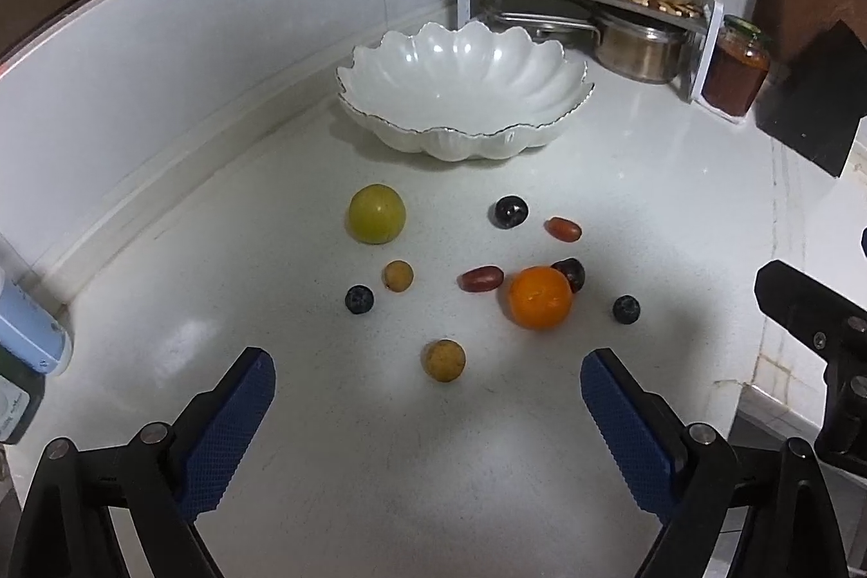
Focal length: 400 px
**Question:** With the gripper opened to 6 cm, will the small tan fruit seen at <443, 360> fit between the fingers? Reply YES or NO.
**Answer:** YES

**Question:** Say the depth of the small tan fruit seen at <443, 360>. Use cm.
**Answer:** 24 cm

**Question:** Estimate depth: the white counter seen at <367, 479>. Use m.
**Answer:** 0.21 m

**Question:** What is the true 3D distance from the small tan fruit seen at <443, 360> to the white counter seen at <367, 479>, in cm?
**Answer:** 9 cm

